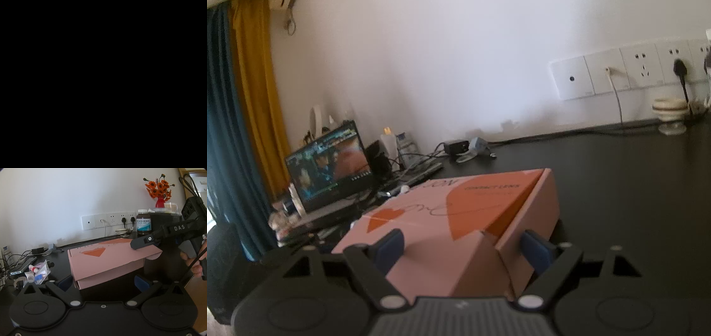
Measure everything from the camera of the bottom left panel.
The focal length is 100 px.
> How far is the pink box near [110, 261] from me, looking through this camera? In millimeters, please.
146
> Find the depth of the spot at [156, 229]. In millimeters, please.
561
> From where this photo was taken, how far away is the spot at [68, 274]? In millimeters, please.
246
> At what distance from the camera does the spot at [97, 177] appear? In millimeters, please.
519
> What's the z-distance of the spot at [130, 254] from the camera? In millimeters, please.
166
